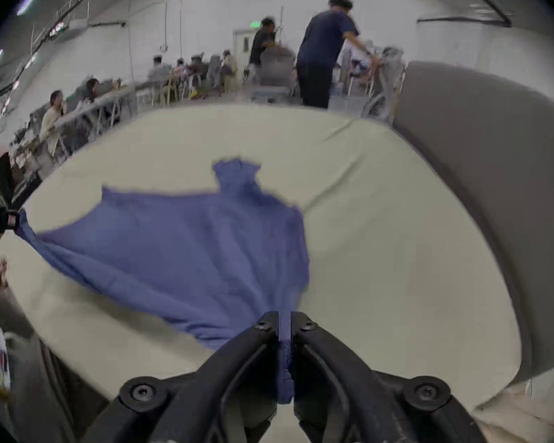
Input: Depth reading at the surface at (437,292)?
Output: about 261 millimeters
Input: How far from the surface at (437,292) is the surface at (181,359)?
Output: about 426 millimeters
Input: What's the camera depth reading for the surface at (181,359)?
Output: about 191 millimeters
